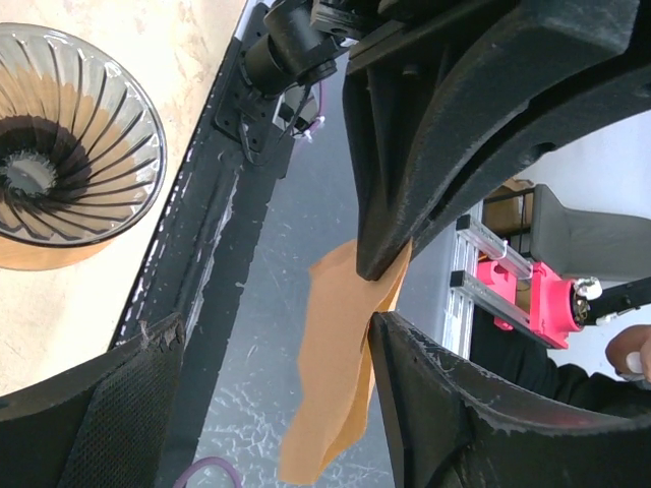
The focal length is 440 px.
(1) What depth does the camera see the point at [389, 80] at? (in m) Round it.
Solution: It's 0.14 m away.
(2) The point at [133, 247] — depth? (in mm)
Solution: That's 417 mm.
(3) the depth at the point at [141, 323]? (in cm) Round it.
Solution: Roughly 41 cm from the viewpoint.
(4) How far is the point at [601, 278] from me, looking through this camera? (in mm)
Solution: Roughly 2110 mm.
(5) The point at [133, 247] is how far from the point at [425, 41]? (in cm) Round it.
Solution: Best guess: 37 cm.
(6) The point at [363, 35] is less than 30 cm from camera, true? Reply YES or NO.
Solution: YES
